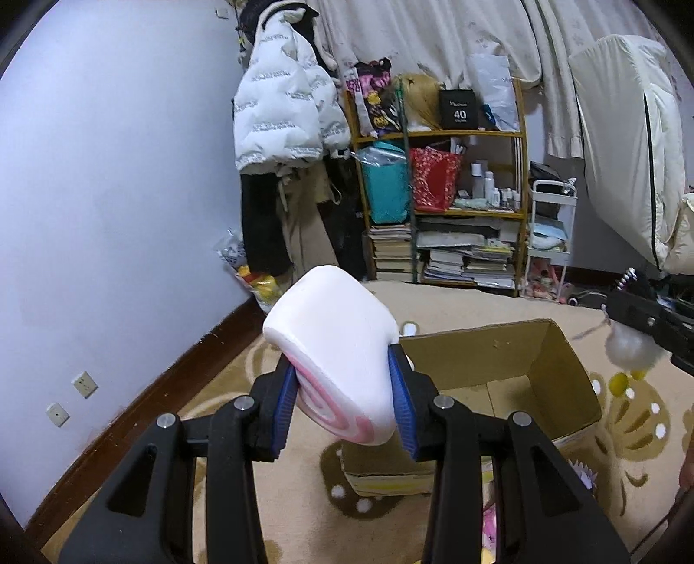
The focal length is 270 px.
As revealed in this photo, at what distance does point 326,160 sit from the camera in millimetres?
1108

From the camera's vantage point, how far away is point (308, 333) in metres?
0.098

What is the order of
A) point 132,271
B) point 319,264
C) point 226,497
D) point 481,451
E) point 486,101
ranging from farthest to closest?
point 319,264
point 132,271
point 486,101
point 481,451
point 226,497

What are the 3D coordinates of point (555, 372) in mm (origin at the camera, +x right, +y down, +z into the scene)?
(249, 105, 227)

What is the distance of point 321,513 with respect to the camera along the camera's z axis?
209 millimetres

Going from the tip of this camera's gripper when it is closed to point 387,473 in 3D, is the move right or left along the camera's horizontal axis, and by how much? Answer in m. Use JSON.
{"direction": "right", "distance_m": 0.032}

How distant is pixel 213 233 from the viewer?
1096 millimetres

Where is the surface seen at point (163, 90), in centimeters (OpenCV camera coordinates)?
(-76.3, -81.6, 71.4)

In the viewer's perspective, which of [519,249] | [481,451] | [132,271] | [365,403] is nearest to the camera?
[481,451]

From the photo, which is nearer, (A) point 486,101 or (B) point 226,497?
(B) point 226,497

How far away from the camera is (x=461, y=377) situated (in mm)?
299

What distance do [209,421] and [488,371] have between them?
32.6cm

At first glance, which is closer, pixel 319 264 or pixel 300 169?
pixel 300 169

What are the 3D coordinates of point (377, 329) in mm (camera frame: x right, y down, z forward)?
(14, 20, 113)

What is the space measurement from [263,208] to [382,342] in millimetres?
1003

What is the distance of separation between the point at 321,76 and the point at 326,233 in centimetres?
67.0

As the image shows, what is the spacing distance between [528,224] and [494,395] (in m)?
0.868

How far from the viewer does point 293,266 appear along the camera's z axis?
119.0 cm

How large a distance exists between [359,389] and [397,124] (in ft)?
3.522

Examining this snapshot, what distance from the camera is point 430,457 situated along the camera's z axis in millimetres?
61

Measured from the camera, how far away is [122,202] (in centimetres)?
71.5

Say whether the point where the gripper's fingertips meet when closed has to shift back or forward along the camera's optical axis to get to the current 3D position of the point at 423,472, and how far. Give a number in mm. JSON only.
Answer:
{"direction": "forward", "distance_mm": 23}

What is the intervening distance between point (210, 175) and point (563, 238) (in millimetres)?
1536

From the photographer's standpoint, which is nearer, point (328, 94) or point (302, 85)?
point (302, 85)

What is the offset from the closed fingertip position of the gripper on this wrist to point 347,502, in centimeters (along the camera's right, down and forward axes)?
(0.5, 20.3, 8.7)

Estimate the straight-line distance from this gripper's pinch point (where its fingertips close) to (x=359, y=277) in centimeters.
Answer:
117.1

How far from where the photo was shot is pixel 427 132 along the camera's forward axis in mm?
864
